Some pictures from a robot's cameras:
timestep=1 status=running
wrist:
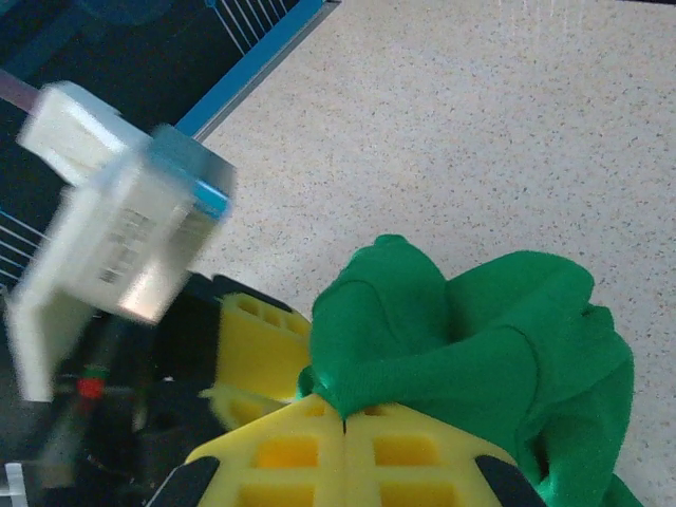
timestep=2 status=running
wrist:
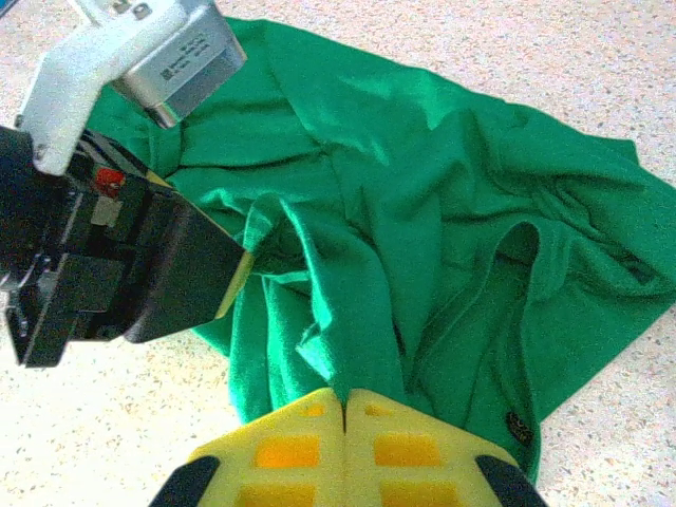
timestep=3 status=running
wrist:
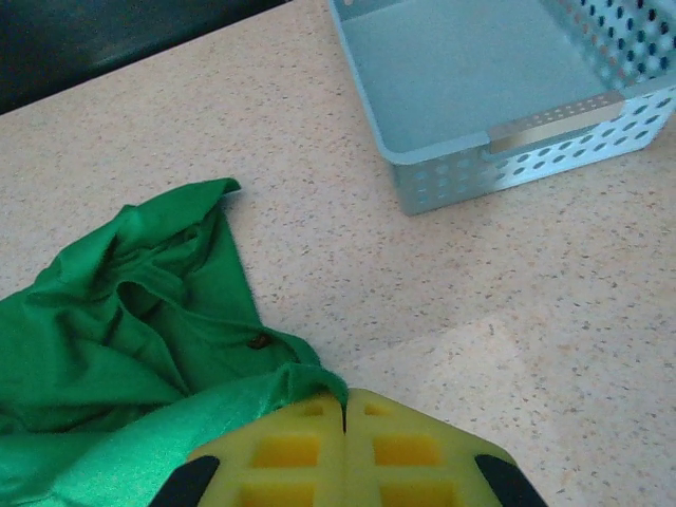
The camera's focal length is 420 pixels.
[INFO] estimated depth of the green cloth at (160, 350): 30.9 centimeters.
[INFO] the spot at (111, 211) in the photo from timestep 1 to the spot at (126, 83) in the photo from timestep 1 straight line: 61.5 centimeters.
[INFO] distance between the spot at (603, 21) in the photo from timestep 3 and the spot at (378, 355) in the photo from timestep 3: 32.1 centimeters.
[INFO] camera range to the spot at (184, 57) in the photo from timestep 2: 13.7 centimeters.
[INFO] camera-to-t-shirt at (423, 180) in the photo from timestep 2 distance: 25.0 centimeters.
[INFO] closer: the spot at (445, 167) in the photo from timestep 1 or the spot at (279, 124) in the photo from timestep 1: The spot at (445, 167) in the photo from timestep 1.
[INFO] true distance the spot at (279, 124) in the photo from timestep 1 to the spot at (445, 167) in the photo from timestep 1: 24.8 centimeters.
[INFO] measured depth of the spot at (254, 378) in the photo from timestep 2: 22.9 centimeters.
